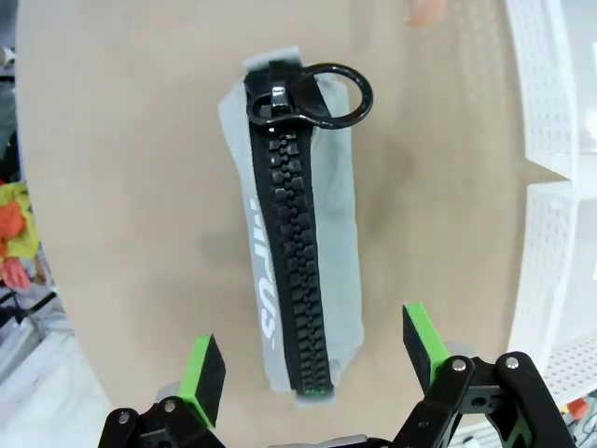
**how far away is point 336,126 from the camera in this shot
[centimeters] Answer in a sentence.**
Point 336,126 lies at roughly 14.5 cm from the camera.

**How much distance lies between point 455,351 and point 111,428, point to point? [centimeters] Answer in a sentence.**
The actual distance between point 455,351 and point 111,428 is close to 12.2 cm.

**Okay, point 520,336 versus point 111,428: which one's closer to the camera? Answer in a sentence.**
In this photo, of point 520,336 and point 111,428, the one closer to the camera is point 111,428.

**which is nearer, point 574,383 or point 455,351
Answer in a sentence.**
Comparing point 574,383 and point 455,351, the smaller distance from the camera belongs to point 455,351.

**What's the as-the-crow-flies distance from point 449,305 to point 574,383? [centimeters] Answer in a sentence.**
As the crow flies, point 449,305 to point 574,383 is 17.9 cm.

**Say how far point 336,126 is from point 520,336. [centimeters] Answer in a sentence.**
The estimated distance from point 520,336 to point 336,126 is 26.4 cm.

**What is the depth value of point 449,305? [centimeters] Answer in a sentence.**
The camera is separated from point 449,305 by 27.0 cm.

